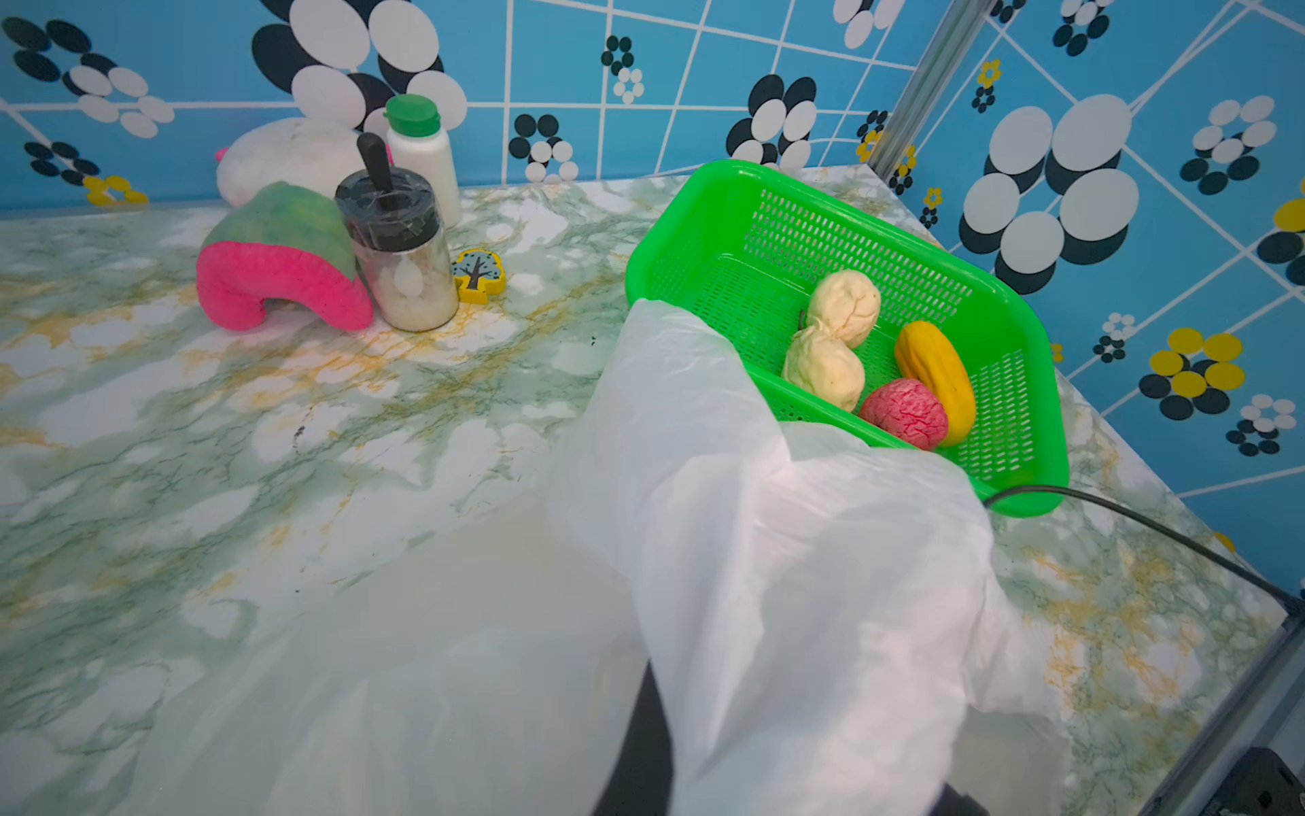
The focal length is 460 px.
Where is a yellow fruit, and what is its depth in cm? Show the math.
Pixel: (926, 355)
Edge pixels: (908, 323), (966, 435)
Size in pixels = sqrt((966 - 908)^2 + (435 - 323)^2) = 126 px
Real size ≈ 12.0 cm
Depth = focal length * real size / size in pixels = 460 * 12.0 / 126 = 43.8 cm
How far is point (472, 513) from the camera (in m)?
0.332
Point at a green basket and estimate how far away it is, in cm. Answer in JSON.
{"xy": [750, 236], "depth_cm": 53.1}
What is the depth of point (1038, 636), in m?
0.381
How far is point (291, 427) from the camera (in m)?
0.336
